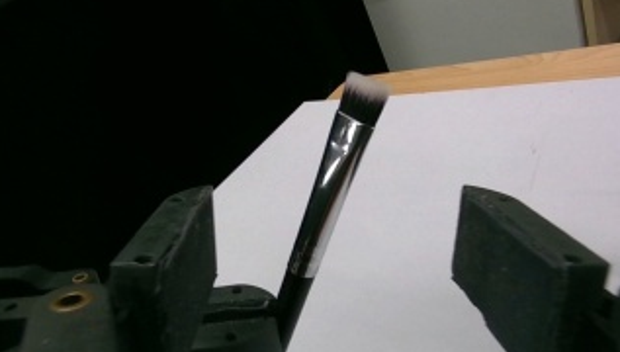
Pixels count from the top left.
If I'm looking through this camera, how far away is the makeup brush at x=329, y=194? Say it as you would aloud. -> nine centimetres
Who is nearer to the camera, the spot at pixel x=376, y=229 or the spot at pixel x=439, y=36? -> the spot at pixel x=376, y=229
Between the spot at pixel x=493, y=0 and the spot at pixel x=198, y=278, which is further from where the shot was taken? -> the spot at pixel x=493, y=0
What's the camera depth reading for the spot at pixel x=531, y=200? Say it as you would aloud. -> thirty centimetres
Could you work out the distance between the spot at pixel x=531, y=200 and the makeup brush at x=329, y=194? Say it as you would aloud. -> twenty-five centimetres
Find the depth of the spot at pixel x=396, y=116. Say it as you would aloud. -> forty-eight centimetres
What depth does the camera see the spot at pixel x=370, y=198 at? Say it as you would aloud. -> thirty-eight centimetres
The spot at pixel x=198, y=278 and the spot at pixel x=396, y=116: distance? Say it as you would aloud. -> forty-two centimetres
